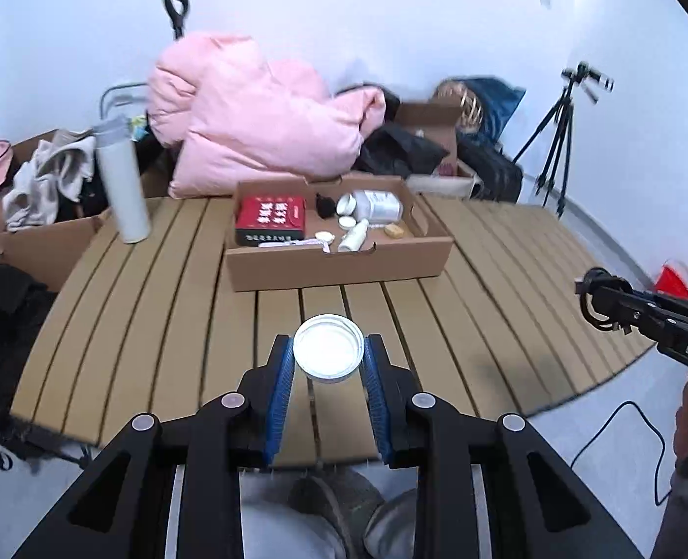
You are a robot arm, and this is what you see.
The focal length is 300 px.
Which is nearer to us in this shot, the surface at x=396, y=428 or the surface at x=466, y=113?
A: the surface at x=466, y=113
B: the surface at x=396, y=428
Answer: B
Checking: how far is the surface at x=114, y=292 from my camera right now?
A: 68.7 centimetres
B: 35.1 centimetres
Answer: B
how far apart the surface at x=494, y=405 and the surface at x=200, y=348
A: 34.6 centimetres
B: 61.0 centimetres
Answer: A
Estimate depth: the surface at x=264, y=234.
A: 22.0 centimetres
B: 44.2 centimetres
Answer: B
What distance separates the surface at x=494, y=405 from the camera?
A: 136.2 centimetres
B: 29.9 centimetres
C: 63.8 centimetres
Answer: B
